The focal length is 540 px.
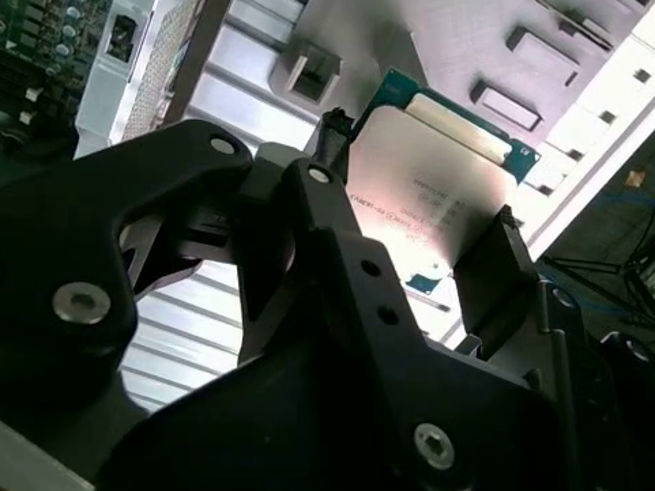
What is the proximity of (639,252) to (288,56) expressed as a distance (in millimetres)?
1319

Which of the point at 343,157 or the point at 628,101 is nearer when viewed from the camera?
the point at 343,157

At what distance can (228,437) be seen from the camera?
6.5 cm

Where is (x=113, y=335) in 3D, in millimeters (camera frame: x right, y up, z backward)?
(-26, -11, -67)

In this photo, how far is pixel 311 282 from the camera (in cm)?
9.3

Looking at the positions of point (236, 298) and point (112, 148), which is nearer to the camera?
point (112, 148)

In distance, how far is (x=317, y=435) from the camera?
2.76 inches

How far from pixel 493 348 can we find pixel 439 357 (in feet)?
0.146

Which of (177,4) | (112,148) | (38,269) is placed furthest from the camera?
(177,4)

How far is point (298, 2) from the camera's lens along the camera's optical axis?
0.374 m

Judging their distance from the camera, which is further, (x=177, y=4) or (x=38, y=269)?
(x=177, y=4)

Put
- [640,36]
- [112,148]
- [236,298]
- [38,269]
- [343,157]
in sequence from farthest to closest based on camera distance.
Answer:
[236,298] > [640,36] > [343,157] > [112,148] > [38,269]

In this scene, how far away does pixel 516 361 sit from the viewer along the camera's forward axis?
10.9cm

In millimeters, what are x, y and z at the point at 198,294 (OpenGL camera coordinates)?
(-128, -49, -551)

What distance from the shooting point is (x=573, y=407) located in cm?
8.4

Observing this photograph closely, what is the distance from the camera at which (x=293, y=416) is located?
71 mm

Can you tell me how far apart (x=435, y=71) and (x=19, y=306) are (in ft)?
1.248

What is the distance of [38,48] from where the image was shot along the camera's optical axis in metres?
0.382

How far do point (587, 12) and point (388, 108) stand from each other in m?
0.308

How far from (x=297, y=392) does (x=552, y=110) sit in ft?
1.324

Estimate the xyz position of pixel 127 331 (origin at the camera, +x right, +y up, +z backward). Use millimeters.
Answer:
(-25, -11, -69)

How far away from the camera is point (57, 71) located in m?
0.389

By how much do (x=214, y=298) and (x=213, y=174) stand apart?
0.465 meters
